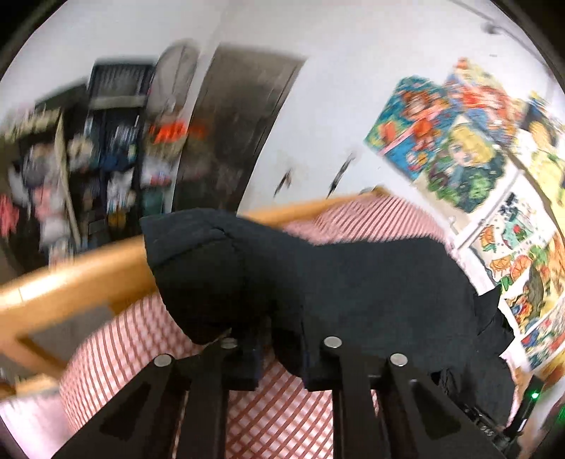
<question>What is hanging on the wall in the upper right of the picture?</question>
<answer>Several colourful pictures are hanging there.</answer>
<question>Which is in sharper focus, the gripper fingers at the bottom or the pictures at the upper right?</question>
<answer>The gripper fingers at the bottom are sharper, while the pictures look blurry.</answer>
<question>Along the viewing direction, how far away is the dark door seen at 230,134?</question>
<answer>around 1.181 m</answer>
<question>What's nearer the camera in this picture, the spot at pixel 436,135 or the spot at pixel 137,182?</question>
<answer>the spot at pixel 436,135</answer>
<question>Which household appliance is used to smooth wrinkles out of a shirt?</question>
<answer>A clothes iron</answer>
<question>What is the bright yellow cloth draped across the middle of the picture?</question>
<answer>The cloth draped across the middle is black, not bright yellow, and it looks like a garment.</answer>
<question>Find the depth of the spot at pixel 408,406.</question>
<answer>around 0.042 m</answer>
